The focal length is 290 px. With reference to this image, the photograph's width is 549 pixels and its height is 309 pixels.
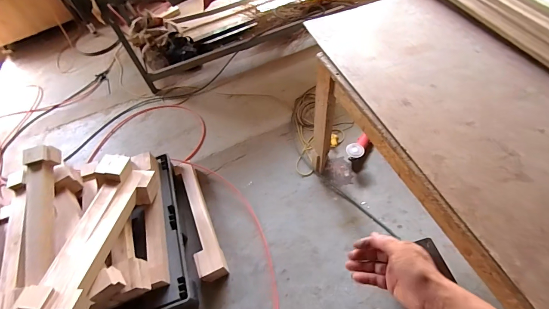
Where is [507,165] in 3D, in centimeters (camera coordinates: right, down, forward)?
(59.5, 2.9, 74.5)

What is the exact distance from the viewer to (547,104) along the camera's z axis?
2.655 feet

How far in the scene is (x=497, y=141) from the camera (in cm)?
78.7

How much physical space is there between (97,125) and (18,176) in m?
0.739

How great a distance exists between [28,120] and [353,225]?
7.824 ft

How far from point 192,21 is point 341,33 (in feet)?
5.860

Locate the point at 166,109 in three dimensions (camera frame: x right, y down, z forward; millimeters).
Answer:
(-736, -303, 1989)

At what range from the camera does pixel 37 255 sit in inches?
45.53

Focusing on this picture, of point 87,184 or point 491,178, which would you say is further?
point 87,184

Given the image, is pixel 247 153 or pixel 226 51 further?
pixel 226 51

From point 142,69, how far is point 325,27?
1.384m

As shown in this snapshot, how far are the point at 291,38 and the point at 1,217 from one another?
6.719 feet

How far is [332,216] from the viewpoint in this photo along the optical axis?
1.460 metres

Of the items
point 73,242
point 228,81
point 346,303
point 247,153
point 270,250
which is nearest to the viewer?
point 73,242

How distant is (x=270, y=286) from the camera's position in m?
1.325

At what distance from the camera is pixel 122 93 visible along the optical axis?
214.0 centimetres

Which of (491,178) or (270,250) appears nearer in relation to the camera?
(491,178)

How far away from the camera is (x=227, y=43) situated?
2.162 meters

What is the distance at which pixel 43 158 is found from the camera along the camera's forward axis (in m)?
1.204

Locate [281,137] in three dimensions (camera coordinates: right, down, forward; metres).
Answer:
(0.039, -0.101, 1.732)

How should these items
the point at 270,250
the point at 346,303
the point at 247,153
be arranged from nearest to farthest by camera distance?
the point at 346,303, the point at 270,250, the point at 247,153

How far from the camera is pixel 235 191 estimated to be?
1572 millimetres

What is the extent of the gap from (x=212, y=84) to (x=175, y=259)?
4.064 feet
